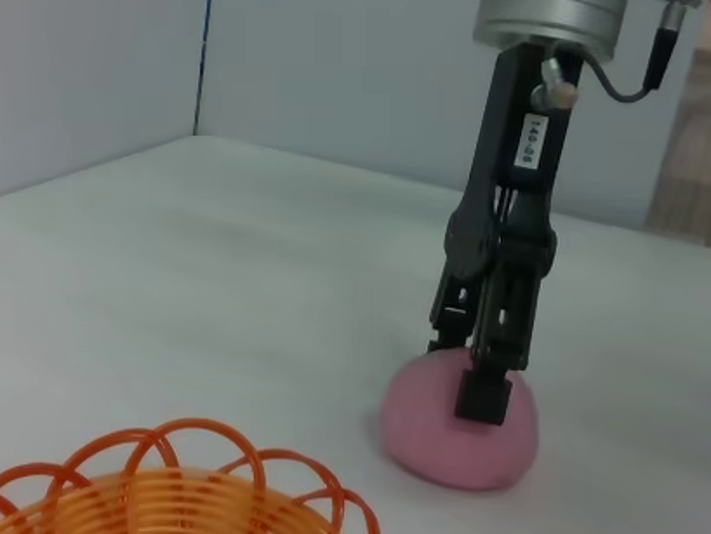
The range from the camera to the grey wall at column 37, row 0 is 71.4 cm.
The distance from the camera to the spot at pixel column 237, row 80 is 98.0 cm.
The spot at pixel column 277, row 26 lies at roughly 95.4 cm from the camera.
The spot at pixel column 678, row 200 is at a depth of 254.6 cm.
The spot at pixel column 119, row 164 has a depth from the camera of 86.7 cm.
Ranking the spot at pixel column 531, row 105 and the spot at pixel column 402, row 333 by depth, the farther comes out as the spot at pixel column 402, row 333.
